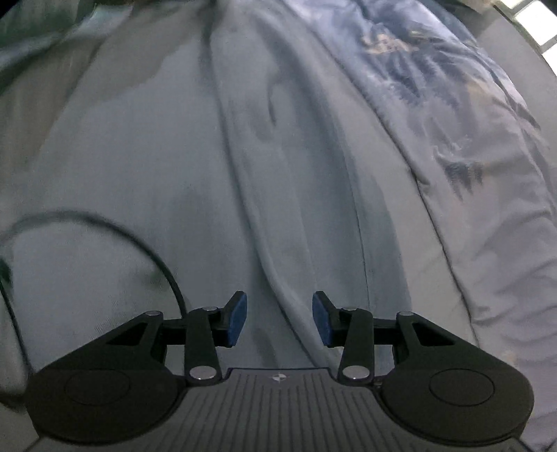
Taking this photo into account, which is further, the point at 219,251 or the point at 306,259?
the point at 306,259

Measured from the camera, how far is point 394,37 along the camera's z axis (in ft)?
1.658

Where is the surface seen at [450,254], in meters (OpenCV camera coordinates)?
(0.275, 0.028, 0.354)

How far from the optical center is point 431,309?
0.303 metres

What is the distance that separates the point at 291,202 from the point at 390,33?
66.4 cm

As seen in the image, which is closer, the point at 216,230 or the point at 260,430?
the point at 260,430

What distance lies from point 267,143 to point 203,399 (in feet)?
0.800

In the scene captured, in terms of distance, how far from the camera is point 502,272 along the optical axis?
399 millimetres

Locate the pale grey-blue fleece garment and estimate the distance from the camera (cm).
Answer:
(216,181), 21.6 cm

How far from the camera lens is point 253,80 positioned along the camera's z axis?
27.4cm

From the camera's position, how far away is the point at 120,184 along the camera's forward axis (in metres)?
0.175

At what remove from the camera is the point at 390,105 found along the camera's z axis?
1.311 feet

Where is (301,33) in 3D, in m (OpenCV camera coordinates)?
(0.041, -0.383, 0.382)

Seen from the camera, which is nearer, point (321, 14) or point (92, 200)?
point (92, 200)

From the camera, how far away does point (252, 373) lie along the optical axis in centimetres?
5.8

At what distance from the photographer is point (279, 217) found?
23.0 cm

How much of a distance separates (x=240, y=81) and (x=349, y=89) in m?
0.197

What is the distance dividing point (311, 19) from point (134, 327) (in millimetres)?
621
